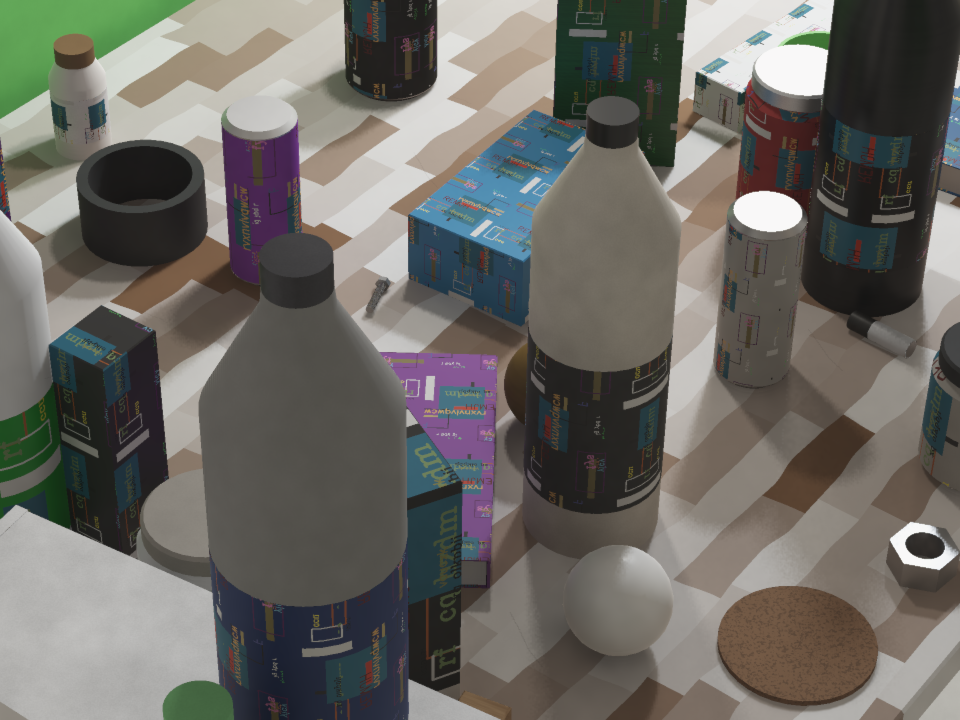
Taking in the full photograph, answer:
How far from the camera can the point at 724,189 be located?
1.87 m

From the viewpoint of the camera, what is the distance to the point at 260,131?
1688mm

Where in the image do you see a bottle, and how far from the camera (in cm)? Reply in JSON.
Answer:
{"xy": [307, 504], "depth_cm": 101.9}

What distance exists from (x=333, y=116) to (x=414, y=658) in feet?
2.12

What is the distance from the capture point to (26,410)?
56.13 inches

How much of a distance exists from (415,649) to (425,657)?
0.01m

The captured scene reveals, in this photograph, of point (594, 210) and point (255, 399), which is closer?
point (255, 399)

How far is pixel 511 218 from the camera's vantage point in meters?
1.74

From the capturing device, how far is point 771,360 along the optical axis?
5.488ft

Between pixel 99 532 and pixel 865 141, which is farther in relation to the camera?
pixel 865 141

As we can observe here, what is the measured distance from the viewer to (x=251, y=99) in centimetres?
171.8

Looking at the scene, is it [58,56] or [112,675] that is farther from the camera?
[58,56]

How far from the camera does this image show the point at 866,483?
161.8cm

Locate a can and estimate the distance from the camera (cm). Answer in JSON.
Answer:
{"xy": [759, 289], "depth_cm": 163.2}

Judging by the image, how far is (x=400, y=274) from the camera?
1.79m

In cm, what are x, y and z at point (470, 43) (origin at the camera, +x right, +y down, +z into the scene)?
(-0.8, -26.1, 202.9)

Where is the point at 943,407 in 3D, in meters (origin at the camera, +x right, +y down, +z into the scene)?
(0.297, 0.030, 1.578)

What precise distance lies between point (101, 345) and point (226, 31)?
0.67 meters

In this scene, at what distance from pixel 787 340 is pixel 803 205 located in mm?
169
